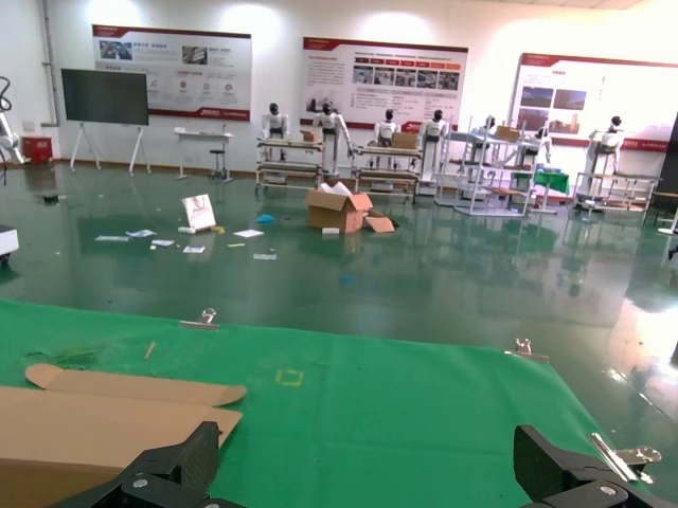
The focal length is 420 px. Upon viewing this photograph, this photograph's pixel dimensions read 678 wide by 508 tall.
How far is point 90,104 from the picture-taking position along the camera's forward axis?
6.92 meters

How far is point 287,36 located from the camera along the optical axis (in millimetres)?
7204

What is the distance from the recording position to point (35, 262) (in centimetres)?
294.7

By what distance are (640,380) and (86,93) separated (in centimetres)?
823.5

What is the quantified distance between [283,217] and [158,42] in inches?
180.48

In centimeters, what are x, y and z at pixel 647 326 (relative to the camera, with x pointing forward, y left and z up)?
(301.6, -225.3, -51.4)

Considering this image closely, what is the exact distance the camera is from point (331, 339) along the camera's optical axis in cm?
75.5

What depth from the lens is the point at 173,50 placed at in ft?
23.50

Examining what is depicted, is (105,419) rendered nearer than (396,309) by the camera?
Yes

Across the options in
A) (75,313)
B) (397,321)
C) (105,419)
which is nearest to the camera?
(105,419)

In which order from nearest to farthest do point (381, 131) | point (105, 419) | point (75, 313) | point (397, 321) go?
1. point (105, 419)
2. point (75, 313)
3. point (397, 321)
4. point (381, 131)

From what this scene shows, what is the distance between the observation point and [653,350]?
266.3cm

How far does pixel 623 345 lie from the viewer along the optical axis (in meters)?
2.68

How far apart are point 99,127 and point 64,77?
0.90 meters

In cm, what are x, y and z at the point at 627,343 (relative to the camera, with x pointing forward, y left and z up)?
(272.3, -189.9, -57.6)

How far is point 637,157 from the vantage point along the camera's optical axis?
7.25 metres

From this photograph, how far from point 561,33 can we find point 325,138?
4401mm

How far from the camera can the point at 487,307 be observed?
3.02m

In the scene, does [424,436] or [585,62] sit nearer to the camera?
[424,436]

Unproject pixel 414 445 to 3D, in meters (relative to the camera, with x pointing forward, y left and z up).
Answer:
(0.510, -0.091, -0.233)

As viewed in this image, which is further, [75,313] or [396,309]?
[396,309]

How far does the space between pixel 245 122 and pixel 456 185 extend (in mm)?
3981

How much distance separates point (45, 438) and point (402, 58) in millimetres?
7955
